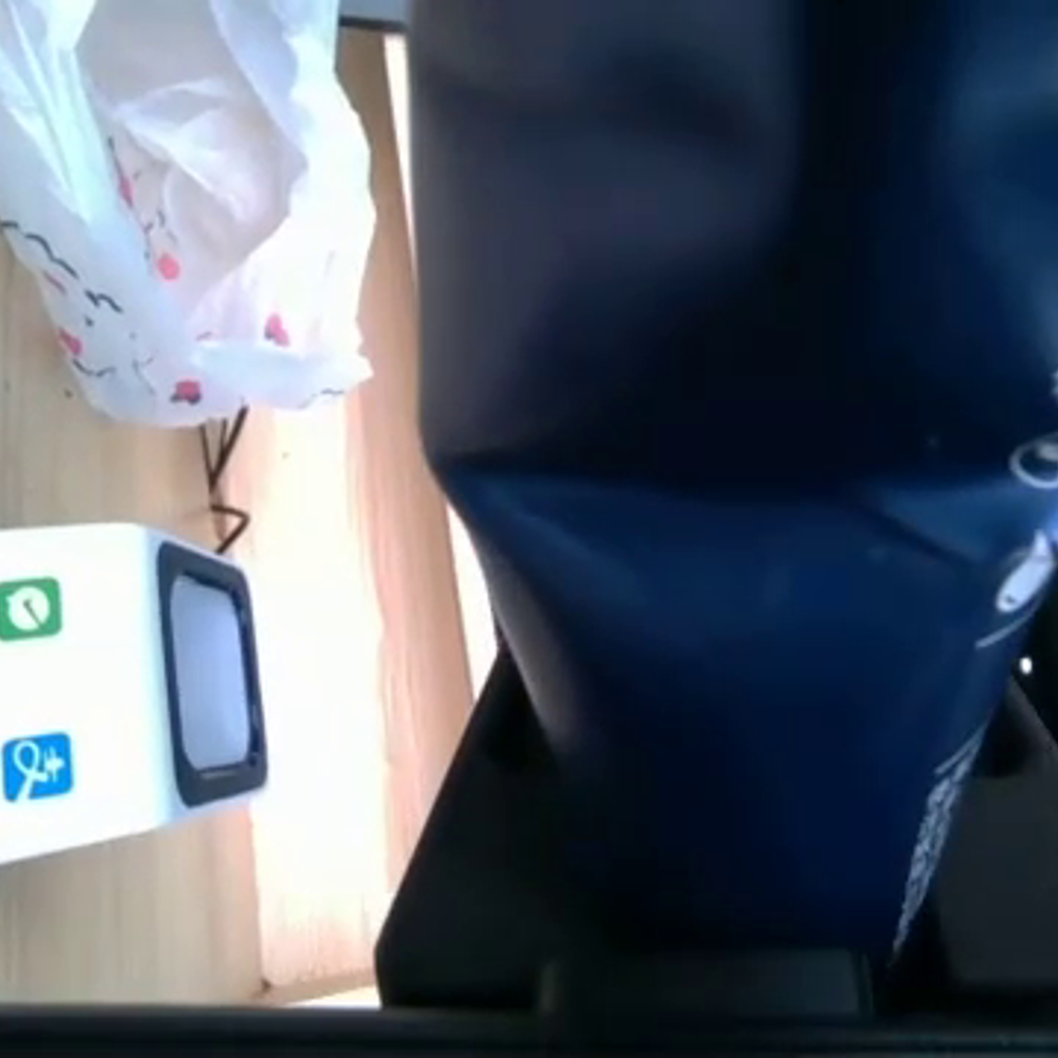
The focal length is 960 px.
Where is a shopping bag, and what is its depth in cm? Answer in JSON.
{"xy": [174, 192], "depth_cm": 54.7}
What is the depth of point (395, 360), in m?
0.713
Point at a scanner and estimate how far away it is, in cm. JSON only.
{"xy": [104, 692], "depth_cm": 28.2}
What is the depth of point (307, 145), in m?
0.509
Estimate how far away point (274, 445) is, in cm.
67.9
